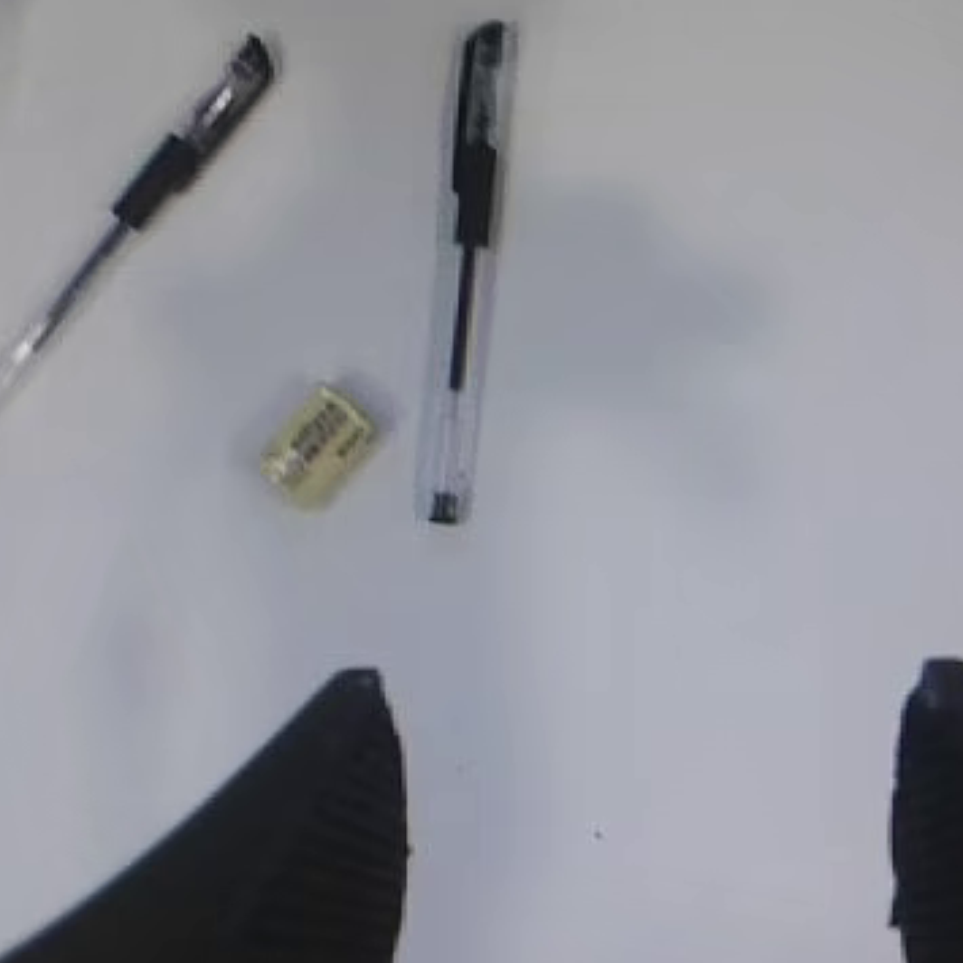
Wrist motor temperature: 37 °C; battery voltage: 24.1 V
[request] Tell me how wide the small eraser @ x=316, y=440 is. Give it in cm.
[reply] Probably around 2.3 centimetres.
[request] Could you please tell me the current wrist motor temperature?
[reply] It is 37 °C.
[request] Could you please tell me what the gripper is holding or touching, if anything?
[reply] The gripper does not appear to be holding anything.
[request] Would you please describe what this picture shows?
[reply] Two clear pens with black grips and a small yellowish block with dark printing lie on a pale surface, with two dark gripper fingers at the bottom of the view.
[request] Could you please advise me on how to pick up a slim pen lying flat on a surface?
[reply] Grip it gently across the middle.
